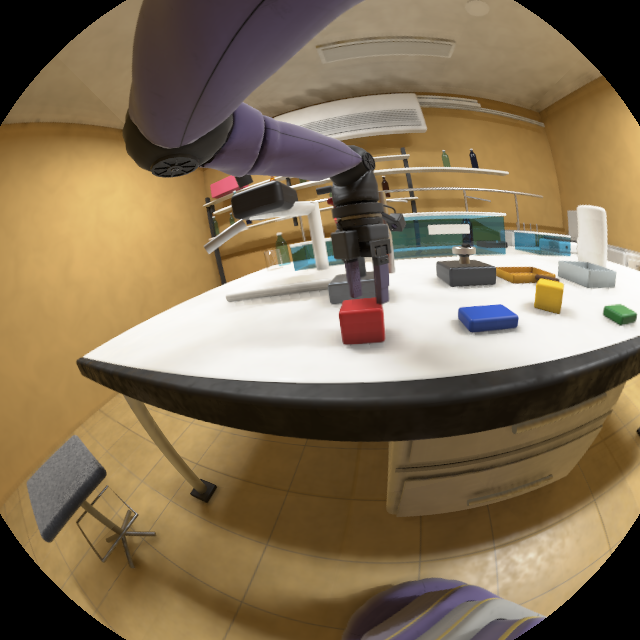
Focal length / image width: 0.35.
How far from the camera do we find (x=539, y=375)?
0.499 feet

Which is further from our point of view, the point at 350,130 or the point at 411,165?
the point at 411,165

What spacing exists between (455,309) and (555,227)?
4423 mm

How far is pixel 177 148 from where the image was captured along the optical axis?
0.288 feet

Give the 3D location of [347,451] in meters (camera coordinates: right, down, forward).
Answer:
(0.143, 0.684, 1.031)

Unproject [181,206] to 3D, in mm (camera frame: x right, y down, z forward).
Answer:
(-2237, -1833, 2844)

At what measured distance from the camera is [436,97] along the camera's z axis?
1.74m

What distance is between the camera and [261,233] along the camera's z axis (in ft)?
11.35

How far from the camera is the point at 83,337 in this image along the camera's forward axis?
142.2 centimetres

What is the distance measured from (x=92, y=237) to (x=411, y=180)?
13.030ft

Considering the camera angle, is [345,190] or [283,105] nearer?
[345,190]

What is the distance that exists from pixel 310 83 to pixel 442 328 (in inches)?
142.17

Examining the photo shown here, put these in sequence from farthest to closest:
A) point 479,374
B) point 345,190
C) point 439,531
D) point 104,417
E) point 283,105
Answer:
point 283,105 → point 104,417 → point 439,531 → point 345,190 → point 479,374

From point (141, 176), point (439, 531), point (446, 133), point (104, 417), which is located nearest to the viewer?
point (439, 531)

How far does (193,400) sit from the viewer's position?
0.857ft

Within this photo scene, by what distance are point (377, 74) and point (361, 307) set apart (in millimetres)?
3645

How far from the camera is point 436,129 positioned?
2205 mm

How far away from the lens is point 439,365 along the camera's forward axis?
0.731 feet

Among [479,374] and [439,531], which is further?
[439,531]

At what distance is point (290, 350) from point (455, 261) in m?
0.53

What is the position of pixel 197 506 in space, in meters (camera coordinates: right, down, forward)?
(-0.608, 0.926, 0.728)

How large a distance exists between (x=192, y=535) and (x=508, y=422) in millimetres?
1236

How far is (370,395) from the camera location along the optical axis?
204 millimetres
